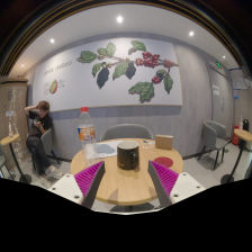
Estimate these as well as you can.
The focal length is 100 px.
Input: Which is nearer in depth, the black cup at (128, 156) or the grey chair at (127, 132)?
Output: In this photo, of the black cup at (128, 156) and the grey chair at (127, 132), the one closer to the camera is the black cup.
Input: Checking: how far is the round wooden table at (126, 182) from my camera right now?
Output: The round wooden table at (126, 182) sits 0.28 meters from the camera.
Input: If I'm looking through this camera, how far away is point (152, 84)?
Output: The camera sees point (152, 84) at a depth of 1.34 meters.
Input: Estimate the camera's range to the small brown box at (164, 142).
Output: The depth of the small brown box at (164, 142) is 0.52 meters.
Input: closer to camera: point (56, 146) or the person at (42, 126)?
Output: The nearer to the camera, of point (56, 146) and the person at (42, 126), is the person at (42, 126).
Input: Find the distance between the black cup at (128, 156) and the person at (42, 126).
Output: The straight-line distance between the black cup at (128, 156) and the person at (42, 126) is 1.69 meters.
